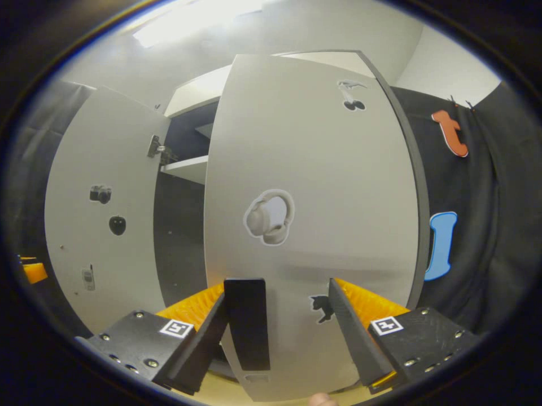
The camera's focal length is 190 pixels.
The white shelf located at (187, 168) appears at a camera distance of 37.3 centimeters.
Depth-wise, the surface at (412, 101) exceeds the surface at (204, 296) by 37.3 centimeters.
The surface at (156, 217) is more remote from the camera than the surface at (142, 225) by 5.0 centimeters.
